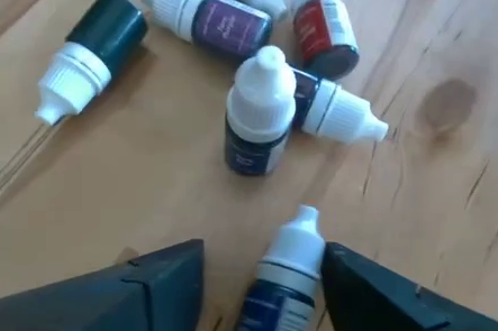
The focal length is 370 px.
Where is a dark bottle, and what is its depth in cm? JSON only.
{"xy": [322, 23], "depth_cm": 11.2}
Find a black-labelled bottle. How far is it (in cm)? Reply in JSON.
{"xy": [105, 37], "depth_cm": 11.2}
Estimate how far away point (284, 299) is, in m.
0.087
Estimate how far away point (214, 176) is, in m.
0.114
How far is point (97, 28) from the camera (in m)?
0.112
